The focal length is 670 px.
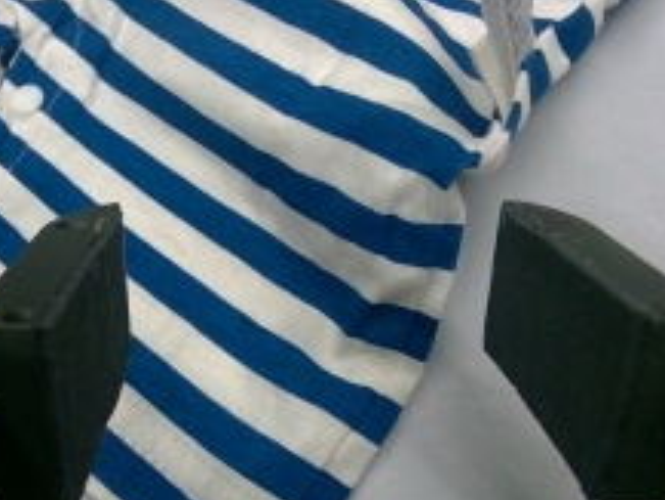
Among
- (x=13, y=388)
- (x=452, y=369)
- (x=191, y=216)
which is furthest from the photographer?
(x=191, y=216)

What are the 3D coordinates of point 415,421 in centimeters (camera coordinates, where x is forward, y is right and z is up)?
(13.0, 1.5, -3.3)

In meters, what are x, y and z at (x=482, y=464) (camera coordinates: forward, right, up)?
(0.124, 0.027, -0.039)

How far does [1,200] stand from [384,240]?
3.96 inches

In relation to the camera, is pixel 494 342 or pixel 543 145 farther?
pixel 543 145

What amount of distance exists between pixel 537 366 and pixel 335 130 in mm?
61

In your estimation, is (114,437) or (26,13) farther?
(26,13)

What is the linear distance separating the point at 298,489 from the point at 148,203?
0.255 feet

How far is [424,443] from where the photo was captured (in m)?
0.128

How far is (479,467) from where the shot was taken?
0.124 metres

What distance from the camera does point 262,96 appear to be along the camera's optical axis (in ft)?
0.472

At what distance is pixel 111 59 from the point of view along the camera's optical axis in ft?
0.587

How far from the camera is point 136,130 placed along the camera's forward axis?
0.172m

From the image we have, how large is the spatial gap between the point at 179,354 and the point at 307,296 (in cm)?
3.1

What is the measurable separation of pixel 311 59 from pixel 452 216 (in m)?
0.048

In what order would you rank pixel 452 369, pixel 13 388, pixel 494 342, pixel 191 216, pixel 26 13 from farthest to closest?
pixel 26 13 → pixel 191 216 → pixel 452 369 → pixel 494 342 → pixel 13 388

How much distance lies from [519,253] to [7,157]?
13.4 cm

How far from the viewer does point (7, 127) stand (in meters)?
0.171

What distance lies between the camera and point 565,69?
14.9cm

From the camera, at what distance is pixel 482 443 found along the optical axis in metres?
0.126

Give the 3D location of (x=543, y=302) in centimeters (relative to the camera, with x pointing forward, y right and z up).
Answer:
(9.0, 2.7, -0.7)

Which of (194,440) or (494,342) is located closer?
(494,342)

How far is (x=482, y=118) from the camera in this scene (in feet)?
0.411
